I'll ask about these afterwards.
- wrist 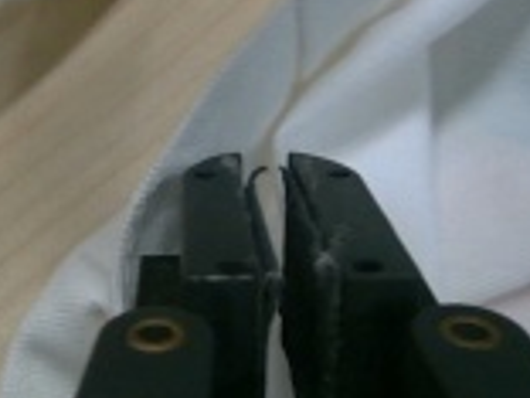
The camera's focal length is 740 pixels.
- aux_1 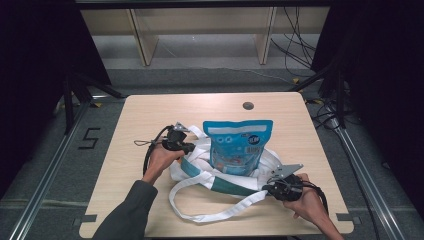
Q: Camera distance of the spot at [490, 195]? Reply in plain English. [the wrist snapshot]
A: The depth is 17.2 centimetres.
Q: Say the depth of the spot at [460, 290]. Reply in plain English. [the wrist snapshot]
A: The depth is 16.5 centimetres.
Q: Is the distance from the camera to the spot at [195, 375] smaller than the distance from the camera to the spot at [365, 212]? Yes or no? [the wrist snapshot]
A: yes
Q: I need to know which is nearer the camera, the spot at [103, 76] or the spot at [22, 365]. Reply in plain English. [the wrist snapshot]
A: The spot at [22, 365], I think.
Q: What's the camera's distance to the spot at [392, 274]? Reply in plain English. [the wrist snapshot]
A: Depth: 7.9 centimetres.
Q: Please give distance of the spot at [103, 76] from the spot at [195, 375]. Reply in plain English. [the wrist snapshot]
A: approx 12.0 centimetres
